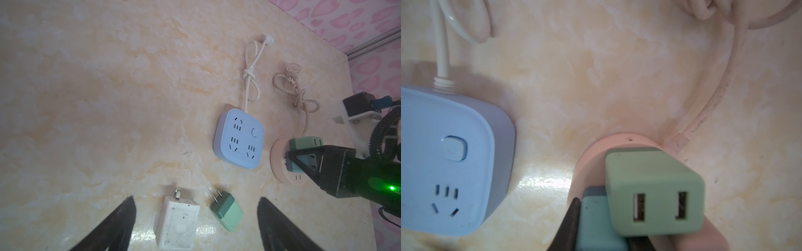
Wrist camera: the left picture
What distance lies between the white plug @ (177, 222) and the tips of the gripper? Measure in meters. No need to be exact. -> 0.13m
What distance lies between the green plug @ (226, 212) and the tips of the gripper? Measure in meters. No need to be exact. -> 0.18m
